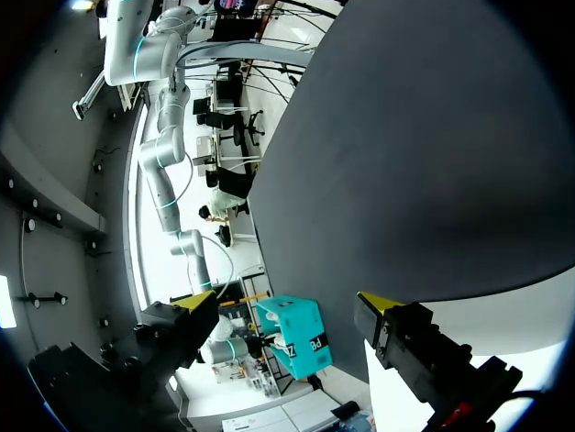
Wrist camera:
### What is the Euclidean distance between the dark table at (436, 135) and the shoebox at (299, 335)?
Approximately 67.9 centimeters.

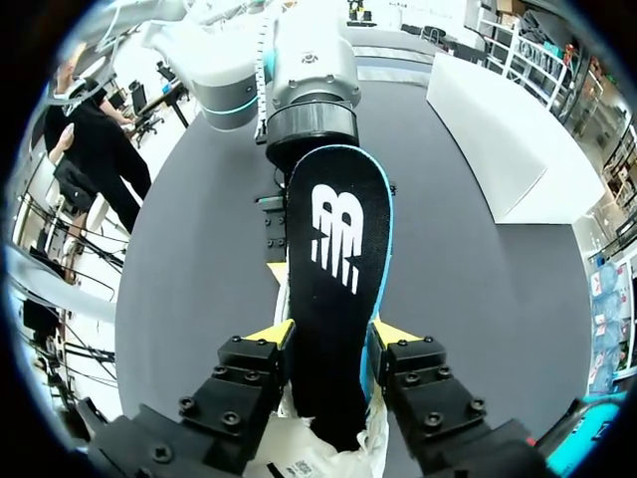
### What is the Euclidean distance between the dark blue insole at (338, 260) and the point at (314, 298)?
Approximately 2.5 centimeters.

